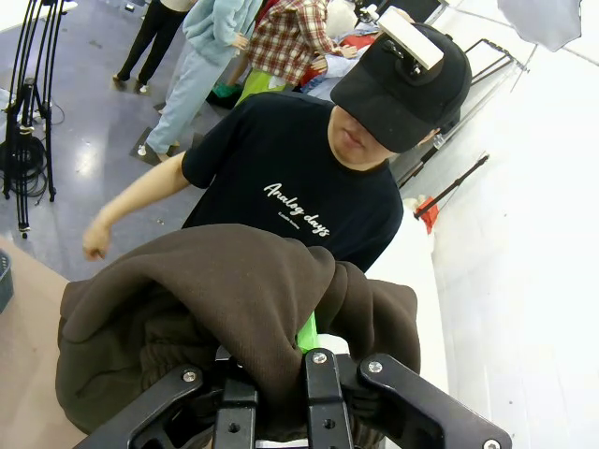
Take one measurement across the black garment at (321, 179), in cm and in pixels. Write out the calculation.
True size ≈ 44.4 cm
Edges: (193, 148), (400, 199)
Size in the image = √((400 − 193)² + (199 − 148)²) = 213 px
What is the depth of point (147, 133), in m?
2.346
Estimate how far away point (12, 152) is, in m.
1.244
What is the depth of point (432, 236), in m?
2.488
